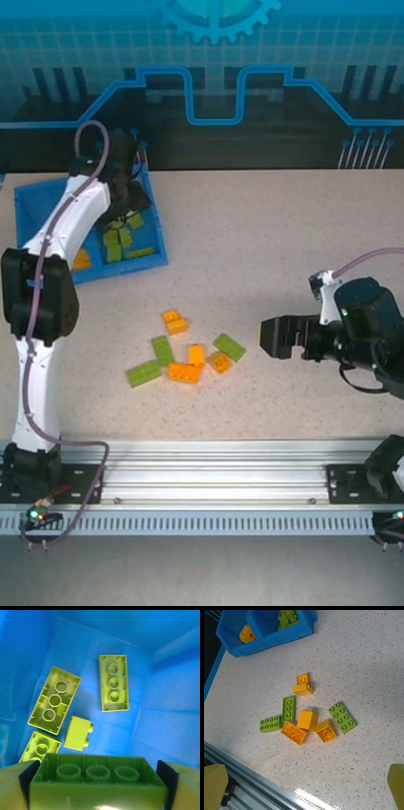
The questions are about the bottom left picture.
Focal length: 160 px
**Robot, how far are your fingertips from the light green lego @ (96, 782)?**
Around 2.1 cm to the light green lego @ (96, 782).

